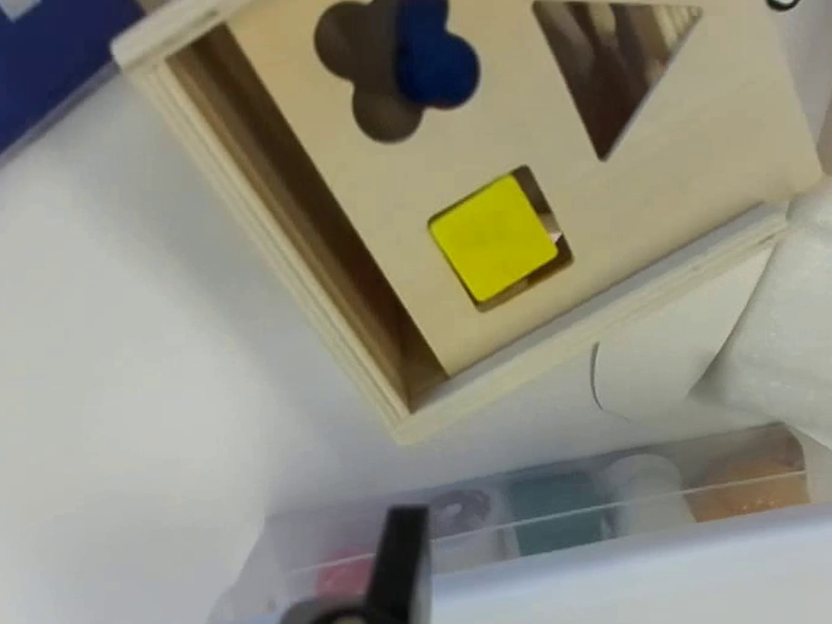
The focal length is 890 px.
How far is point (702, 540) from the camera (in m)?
0.366
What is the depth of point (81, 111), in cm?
36.4
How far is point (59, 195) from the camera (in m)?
0.378
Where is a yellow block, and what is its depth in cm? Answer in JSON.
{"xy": [495, 238], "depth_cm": 27.4}
